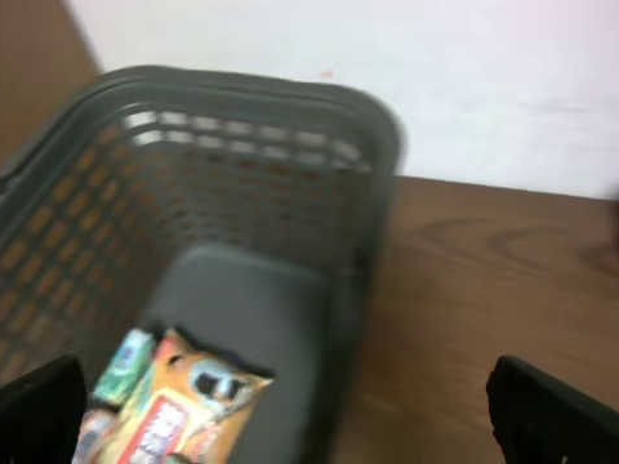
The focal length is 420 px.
How far should I advance the hand so its fingertips are level with the grey basket seen at (183, 208) in centimeters?
40.2
Is the gripper going to be short of the packet seen at (186, 411) even after moving 10 centimetres in the direction it points? Reply YES or NO.
YES.
Would you say the packet seen at (186, 411) is left or right of the gripper?
left
